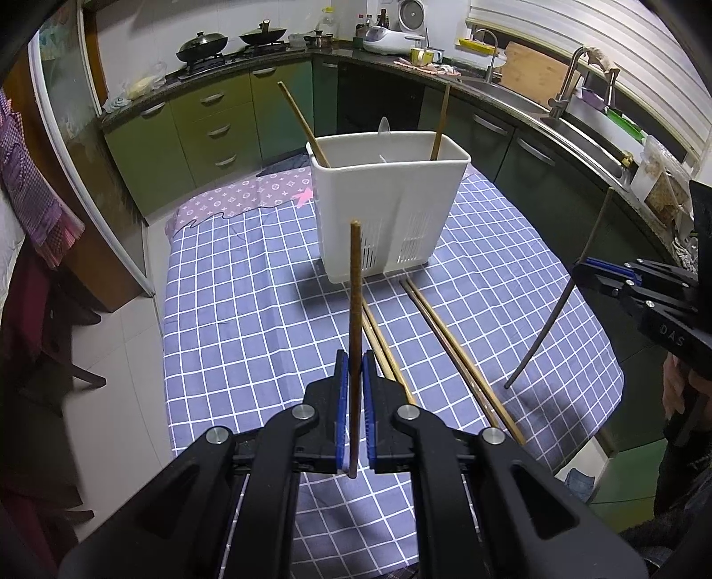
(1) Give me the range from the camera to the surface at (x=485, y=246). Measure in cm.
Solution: Approximately 37.8 cm
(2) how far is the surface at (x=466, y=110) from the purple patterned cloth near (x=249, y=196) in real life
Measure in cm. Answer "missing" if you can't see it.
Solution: Approximately 81.3 cm
